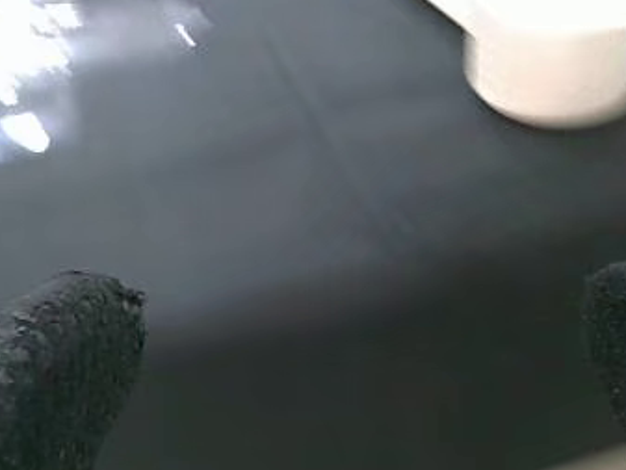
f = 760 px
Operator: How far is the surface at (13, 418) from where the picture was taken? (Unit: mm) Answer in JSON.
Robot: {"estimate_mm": 67}
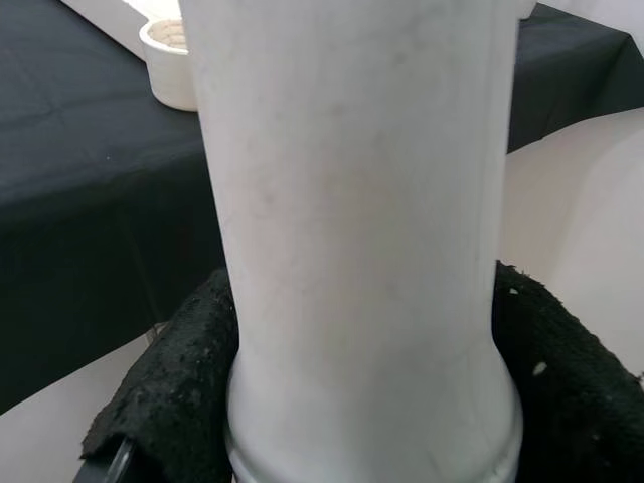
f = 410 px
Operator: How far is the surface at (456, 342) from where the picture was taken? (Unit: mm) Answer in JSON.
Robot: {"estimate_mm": 58}
